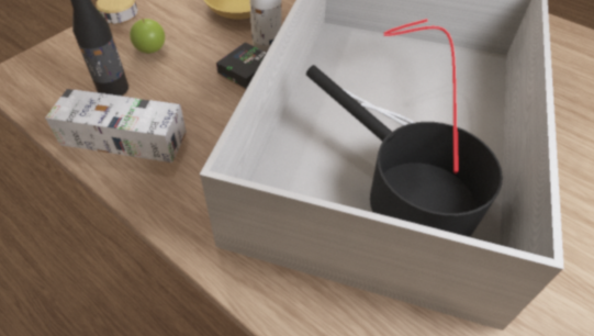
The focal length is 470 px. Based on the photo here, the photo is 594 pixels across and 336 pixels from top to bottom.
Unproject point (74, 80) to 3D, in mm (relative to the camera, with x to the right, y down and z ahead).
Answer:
(-438, -171, 909)

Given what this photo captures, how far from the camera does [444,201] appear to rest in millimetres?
735

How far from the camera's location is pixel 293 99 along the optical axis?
0.882 m

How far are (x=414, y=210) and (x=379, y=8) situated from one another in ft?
1.722

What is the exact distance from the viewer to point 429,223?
2.065 ft

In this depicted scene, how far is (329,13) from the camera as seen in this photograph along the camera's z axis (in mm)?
1020

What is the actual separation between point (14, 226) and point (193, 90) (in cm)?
123.3

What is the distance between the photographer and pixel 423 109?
871mm

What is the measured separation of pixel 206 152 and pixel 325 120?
0.718 feet

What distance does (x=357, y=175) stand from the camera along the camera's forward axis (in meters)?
0.769

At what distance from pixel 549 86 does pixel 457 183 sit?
0.192 metres

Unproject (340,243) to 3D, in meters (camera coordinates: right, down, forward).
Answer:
(0.053, 0.091, 0.573)

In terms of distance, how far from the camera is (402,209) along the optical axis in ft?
2.088

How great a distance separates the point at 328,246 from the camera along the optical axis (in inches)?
23.11

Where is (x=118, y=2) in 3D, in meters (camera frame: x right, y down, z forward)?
(-0.394, -0.364, 1.023)

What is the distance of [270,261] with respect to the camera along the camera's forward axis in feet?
2.183

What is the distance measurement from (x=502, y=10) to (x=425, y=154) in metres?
0.363
